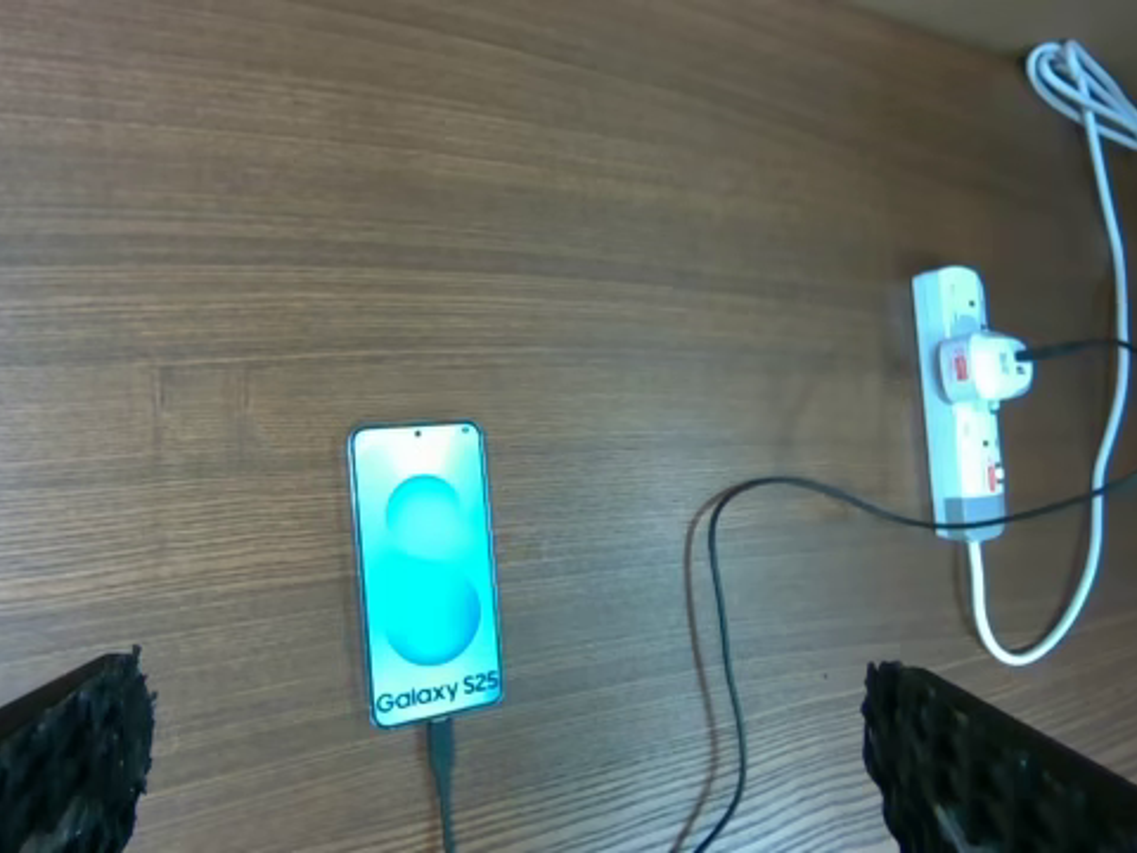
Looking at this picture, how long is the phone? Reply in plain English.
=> Best guess, 14.4 cm.
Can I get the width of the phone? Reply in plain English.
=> That'd be about 6.8 cm.
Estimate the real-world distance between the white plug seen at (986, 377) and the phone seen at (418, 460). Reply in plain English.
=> My estimate is 41.0 cm.
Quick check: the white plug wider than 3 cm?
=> Yes.
